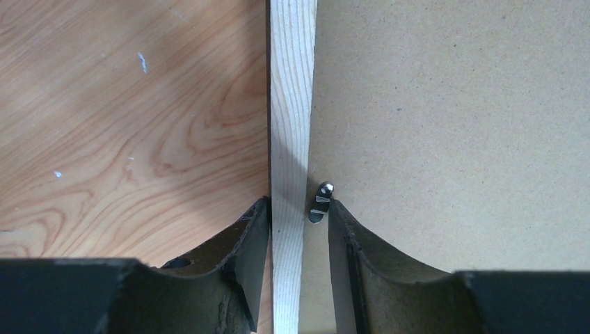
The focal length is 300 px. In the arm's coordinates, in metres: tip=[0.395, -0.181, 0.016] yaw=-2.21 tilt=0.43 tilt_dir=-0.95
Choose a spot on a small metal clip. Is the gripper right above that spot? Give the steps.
Small metal clip: pixel (320, 205)
Where the gripper would land: (297, 205)
Error right in the image ~ 0.012 m
Error up in the image ~ -0.002 m
Image right, in the arm's axes = (cos(yaw), sin(yaw)) = (cos(-2.21), sin(-2.21)) = (-0.597, -0.803)
Image up, in the arm's axes = (-sin(yaw), cos(yaw)) = (0.803, -0.597)
Move = error right * image right + error up * image up = 0.012 * (-0.597, -0.803) + (-0.002) * (0.803, -0.597) = (-0.009, -0.008) m
New position = tip + move = (0.395, -0.181) + (-0.009, -0.008) = (0.386, -0.189) m
Distance to move = sqrt((-0.009)**2 + (-0.008)**2) = 0.012 m
Lined up (within 0.02 m)? 0.012 < 0.02, so yes
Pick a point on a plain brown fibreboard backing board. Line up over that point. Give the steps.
Plain brown fibreboard backing board: pixel (449, 149)
Where the gripper would land: (297, 205)
Error right in the image ~ 0.077 m
Error up in the image ~ 0.025 m
Image right, in the arm's axes = (cos(yaw), sin(yaw)) = (cos(-2.21), sin(-2.21)) = (-0.597, -0.803)
Image up, in the arm's axes = (-sin(yaw), cos(yaw)) = (0.803, -0.597)
Move = error right * image right + error up * image up = 0.077 * (-0.597, -0.803) + 0.025 * (0.803, -0.597) = (-0.026, -0.077) m
New position = tip + move = (0.395, -0.181) + (-0.026, -0.077) = (0.369, -0.258) m
Distance to move = sqrt((-0.026)**2 + (-0.077)**2) = 0.081 m
Lined up before the move (within 0.02 m)? 0.081 >= 0.02, so no
